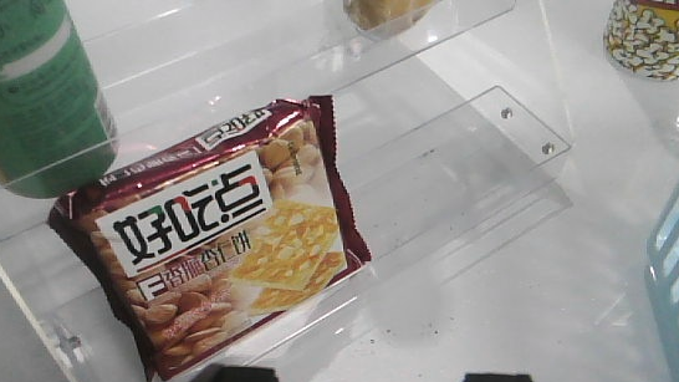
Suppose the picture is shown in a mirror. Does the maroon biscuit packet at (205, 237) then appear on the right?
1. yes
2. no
1
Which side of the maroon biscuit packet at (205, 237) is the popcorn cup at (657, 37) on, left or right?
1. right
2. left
1
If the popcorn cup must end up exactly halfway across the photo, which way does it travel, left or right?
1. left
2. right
1
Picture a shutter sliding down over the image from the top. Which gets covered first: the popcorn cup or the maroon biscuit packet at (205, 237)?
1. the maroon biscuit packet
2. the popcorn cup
2
